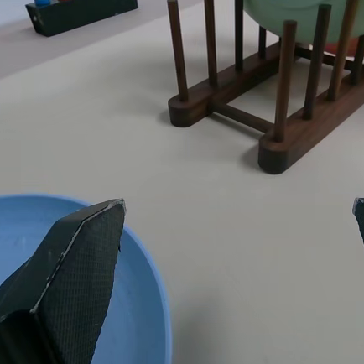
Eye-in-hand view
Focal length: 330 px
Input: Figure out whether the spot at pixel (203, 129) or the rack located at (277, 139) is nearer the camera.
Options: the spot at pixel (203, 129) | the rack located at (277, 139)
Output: the rack located at (277, 139)
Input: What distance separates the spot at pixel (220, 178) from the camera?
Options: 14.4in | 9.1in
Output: 9.1in
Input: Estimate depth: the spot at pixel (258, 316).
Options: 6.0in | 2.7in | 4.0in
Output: 6.0in
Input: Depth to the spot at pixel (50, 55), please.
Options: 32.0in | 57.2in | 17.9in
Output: 17.9in
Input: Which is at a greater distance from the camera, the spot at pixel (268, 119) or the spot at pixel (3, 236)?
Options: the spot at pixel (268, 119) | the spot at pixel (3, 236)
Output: the spot at pixel (268, 119)
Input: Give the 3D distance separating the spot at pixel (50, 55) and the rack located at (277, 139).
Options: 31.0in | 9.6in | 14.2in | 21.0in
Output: 14.2in
